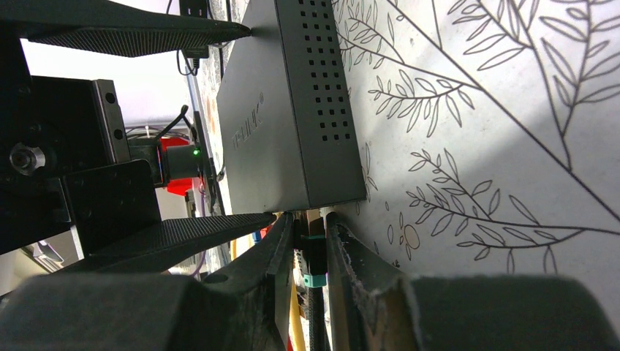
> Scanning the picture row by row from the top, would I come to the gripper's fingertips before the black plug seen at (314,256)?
Yes.
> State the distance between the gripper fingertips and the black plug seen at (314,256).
Estimated at 0.8 in.
